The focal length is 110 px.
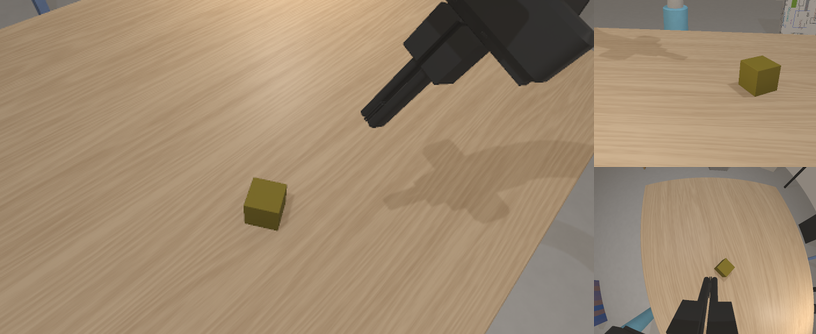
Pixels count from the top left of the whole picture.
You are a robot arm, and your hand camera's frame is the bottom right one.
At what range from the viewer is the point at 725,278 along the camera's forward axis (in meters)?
0.425

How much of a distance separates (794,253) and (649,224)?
86.4 cm

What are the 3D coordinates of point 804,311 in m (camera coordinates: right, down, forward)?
(0.696, 0.435, 0.425)

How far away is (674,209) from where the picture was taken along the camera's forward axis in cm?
47.7

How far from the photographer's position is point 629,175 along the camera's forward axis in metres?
1.390

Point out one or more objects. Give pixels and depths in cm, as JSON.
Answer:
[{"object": "cube", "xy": [724, 267], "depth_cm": 38.4}]

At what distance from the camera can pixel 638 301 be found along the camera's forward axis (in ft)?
3.090

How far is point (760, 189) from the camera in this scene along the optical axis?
2.063 feet

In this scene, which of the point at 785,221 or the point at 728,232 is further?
the point at 785,221

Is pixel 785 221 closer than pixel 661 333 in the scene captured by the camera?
No

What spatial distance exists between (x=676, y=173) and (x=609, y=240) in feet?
4.962

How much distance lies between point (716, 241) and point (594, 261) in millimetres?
1711

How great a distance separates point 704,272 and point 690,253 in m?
0.097

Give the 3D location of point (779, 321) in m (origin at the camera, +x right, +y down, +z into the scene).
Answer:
(0.408, 0.394, 0.395)

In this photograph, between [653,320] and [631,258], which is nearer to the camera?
[653,320]

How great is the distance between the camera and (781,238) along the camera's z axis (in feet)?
1.750

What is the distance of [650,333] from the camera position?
0.852 metres

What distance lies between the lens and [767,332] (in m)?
0.372
